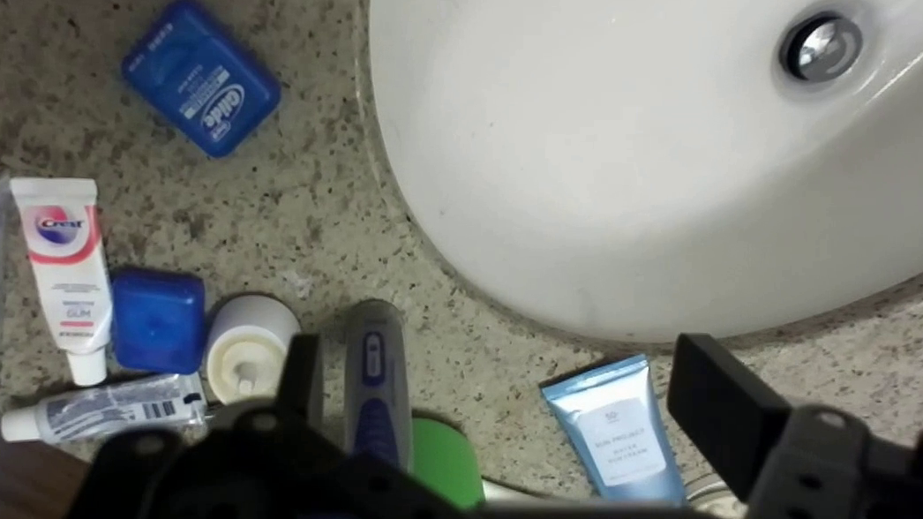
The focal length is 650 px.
Is the measured width of the Crest tube below 8cm?
Yes
Image-space vertical direction of the Crest tube relative to the blue floss box located at (203,78): up or down?
Down
Holding the camera still, in which sideways direction must the Crest tube be moved to be centred in the image?
Right
